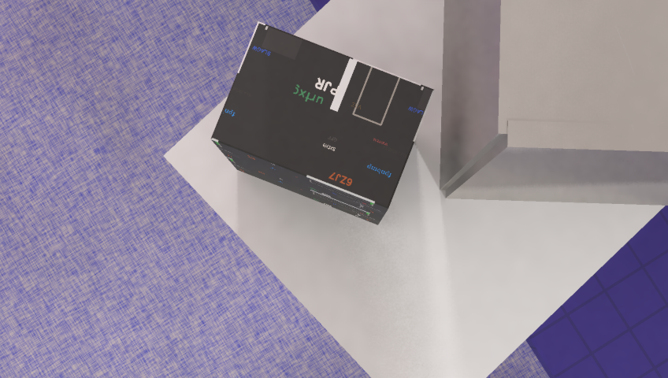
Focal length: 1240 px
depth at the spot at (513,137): 18 in
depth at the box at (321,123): 22 in
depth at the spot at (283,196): 28 in
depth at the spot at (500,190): 26 in
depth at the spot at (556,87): 18 in
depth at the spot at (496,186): 25 in
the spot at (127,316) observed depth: 57 in
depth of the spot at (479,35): 21 in
